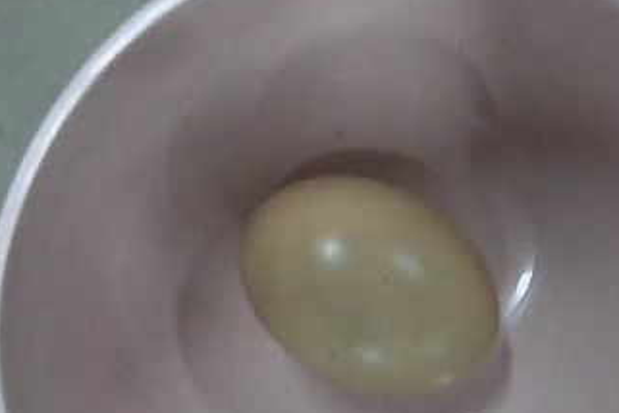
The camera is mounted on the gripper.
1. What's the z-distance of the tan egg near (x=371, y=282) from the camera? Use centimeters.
18.0
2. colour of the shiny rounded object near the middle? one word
Tan
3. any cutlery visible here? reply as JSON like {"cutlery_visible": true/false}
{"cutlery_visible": false}
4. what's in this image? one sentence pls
A single tan egg sits in a smooth, pale pinkish bowl on a grey-green surface.
